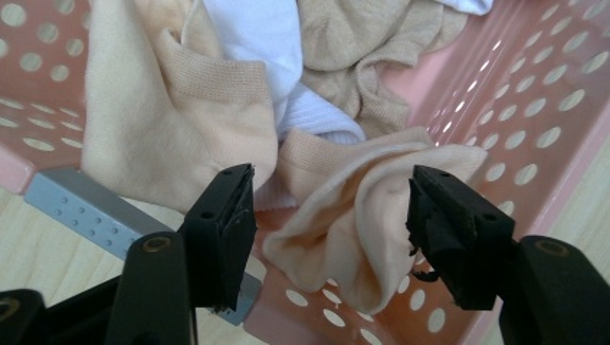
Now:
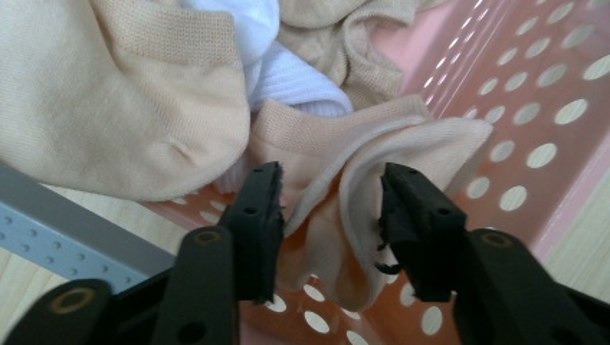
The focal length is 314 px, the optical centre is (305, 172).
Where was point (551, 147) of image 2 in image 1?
[534, 166]
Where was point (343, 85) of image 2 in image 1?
[356, 118]
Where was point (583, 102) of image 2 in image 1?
[557, 129]
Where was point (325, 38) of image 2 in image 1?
[341, 78]
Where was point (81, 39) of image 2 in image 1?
[150, 85]
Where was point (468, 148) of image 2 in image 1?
[464, 169]
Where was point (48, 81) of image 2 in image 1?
[125, 117]
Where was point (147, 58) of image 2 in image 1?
[196, 98]
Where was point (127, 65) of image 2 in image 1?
[180, 104]
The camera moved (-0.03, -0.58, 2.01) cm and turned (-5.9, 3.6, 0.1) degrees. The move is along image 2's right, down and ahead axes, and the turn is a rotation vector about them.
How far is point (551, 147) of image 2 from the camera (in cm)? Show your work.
Same point in image 1: (534, 166)
Lens distortion: small
Without the rotation = (534, 166) rotated by (5.9, -3.6, -0.1) degrees = (507, 134)
Disparity in x = 507 - 551 = -44 px
Pixels from centre = 507 - 305 = 202 px
Depth = (focal length · move right - pixels from centre · move ahead) / disparity = (314 · (-0.03) - 202 · 2.01) / (-44) = (-9.42 - 406.02) / (-44) = -415.44 / (-44) = 9.4 cm
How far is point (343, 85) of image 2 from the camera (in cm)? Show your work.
Same point in image 1: (356, 118)
Lens distortion: small
Without the rotation = (356, 118) rotated by (5.9, -3.6, -0.1) degrees = (337, 85)
Disparity in x = 337 - 343 = -6 px, too small to triangulate
Estimated depth ≈ 14.4 cm
